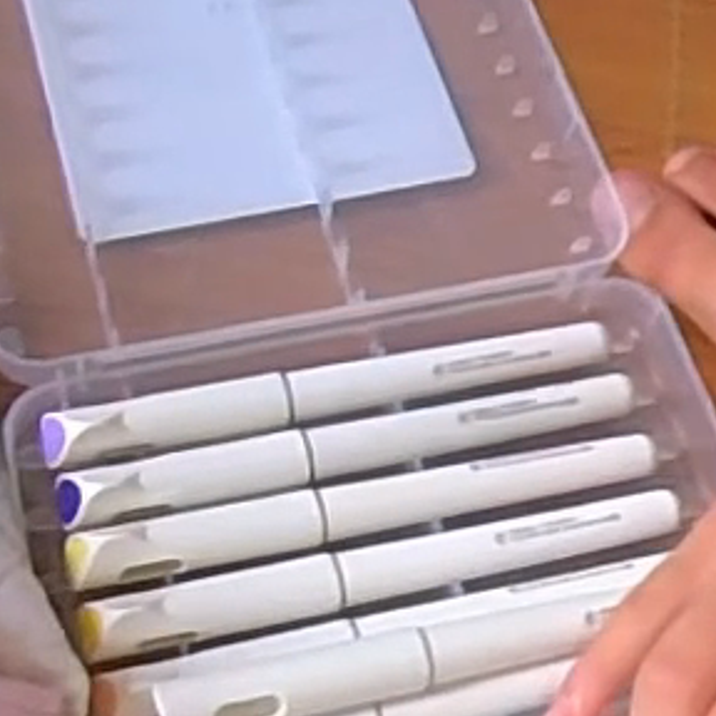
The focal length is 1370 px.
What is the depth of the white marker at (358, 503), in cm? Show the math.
Edges: (67, 567), (655, 455)
True span parallel to the image plane ≈ 13.1 cm
Span in pixels = √((655 − 67)² + (567 − 455)²) = 599 px
Depth = focal length × true span / span in pixels = 1370 × 13.1 / 599 = 30.0 cm
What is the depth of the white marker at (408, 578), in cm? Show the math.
Edges: (82, 637), (678, 507)
True span parallel to the image plane ≈ 12.8 cm
Span in pixels = √((678 − 82)² + (637 − 507)²) = 610 px
Depth = focal length × true span / span in pixels = 1370 × 12.8 / 610 = 28.7 cm
